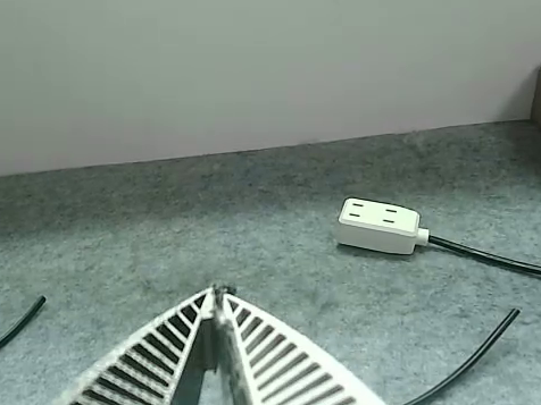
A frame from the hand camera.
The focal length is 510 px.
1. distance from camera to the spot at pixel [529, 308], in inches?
It's about 11.4 in away.
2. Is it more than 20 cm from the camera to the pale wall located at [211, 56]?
yes
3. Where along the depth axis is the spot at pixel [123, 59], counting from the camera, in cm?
That's 42.5 cm.
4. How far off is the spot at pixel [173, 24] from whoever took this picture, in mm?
Roughly 412 mm from the viewpoint.
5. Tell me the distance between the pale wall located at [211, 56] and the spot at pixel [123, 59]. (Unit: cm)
approx 7.4 cm
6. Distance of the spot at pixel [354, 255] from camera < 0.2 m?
no
